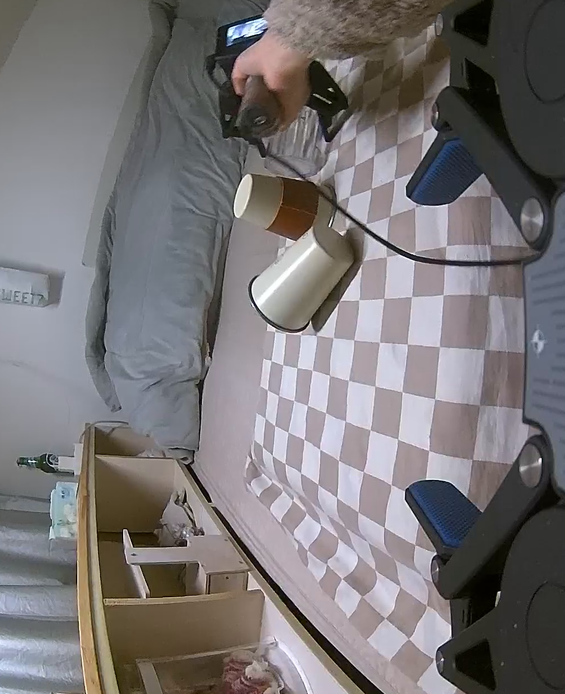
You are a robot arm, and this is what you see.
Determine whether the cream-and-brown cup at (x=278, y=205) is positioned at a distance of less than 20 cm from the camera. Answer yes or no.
No
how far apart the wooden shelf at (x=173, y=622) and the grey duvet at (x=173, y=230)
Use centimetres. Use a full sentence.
From the wooden shelf at (x=173, y=622) to the grey duvet at (x=173, y=230) it is 97.0 cm.
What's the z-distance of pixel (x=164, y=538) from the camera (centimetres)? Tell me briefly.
The distance between the lens and pixel (x=164, y=538) is 92.0 cm.
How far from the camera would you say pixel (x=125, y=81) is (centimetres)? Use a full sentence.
Relative to the camera, pixel (x=125, y=81) sits at a depth of 133.1 cm.
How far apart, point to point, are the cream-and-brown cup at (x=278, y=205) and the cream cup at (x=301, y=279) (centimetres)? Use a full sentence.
The actual distance between the cream-and-brown cup at (x=278, y=205) and the cream cup at (x=301, y=279) is close to 10.1 cm.
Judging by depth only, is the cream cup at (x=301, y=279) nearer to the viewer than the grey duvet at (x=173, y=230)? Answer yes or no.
Yes
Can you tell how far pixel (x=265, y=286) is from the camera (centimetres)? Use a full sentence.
From where the picture was taken, pixel (x=265, y=286) is about 45.0 cm away.
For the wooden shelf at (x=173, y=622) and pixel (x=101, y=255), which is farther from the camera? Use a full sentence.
Between the wooden shelf at (x=173, y=622) and pixel (x=101, y=255), the greater distance from the camera belongs to pixel (x=101, y=255).
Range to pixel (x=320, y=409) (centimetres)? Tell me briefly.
The photo places pixel (x=320, y=409) at a depth of 45.4 cm.
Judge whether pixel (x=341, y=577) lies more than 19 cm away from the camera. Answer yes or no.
Yes
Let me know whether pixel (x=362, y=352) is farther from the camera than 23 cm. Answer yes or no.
Yes
